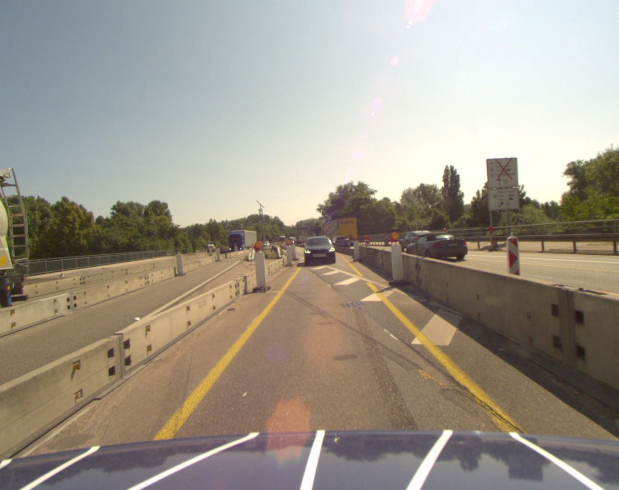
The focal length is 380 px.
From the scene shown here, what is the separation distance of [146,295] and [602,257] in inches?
725

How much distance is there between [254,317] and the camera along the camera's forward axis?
331 inches

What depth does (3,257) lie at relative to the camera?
9441 mm

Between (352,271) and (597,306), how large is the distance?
11873 millimetres

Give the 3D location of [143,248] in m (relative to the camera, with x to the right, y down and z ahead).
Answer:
(-25.94, 0.55, 60.34)

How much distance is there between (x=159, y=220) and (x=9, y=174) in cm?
7181

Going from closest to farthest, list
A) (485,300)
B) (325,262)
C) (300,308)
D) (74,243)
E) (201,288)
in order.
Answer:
1. (485,300)
2. (300,308)
3. (201,288)
4. (325,262)
5. (74,243)

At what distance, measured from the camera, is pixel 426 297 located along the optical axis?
8.89 m

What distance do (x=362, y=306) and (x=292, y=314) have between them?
1.84m

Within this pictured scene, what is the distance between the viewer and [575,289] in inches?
359

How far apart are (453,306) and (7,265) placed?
10.5 meters

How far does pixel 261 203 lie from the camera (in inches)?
1804

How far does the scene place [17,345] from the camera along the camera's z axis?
7.36 m

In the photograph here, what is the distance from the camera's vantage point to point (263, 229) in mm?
46226

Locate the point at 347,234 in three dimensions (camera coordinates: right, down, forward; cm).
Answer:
(535, -147, 5145)

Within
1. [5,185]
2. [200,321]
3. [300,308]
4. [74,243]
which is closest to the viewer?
[200,321]

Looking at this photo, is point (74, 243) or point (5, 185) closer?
point (5, 185)

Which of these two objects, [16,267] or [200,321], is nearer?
[200,321]

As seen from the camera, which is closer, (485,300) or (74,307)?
(485,300)

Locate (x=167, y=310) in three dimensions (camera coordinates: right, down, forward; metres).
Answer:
(-3.66, 1.70, 9.93)

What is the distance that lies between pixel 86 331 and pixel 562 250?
21.7 meters

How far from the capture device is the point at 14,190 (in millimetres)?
10083

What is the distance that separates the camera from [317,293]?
1189 cm
